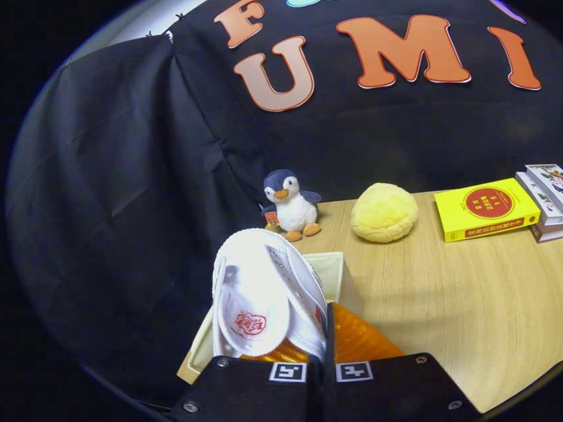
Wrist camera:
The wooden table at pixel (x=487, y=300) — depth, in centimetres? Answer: 22.6 cm
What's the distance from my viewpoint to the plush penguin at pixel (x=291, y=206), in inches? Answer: 23.3 in
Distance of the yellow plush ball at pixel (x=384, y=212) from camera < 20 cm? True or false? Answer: False
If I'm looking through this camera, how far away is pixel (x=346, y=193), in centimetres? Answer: 81.4 cm
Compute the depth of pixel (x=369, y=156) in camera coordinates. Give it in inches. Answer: 26.4 in
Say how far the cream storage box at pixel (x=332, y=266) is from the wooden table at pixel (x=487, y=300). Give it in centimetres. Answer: 31.1 cm
